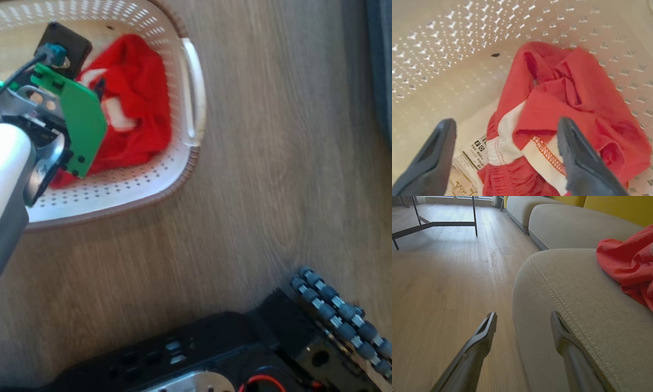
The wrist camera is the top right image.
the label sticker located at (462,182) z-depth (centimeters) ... 24.5
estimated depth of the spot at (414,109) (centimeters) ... 22.4
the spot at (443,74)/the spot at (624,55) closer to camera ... spot at (624,55)
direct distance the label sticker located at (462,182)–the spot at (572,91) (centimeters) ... 13.7
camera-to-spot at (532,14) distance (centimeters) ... 17.5
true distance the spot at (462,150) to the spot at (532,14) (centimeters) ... 14.2
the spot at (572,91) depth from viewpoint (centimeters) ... 19.2
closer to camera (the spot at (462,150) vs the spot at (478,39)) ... spot at (478,39)
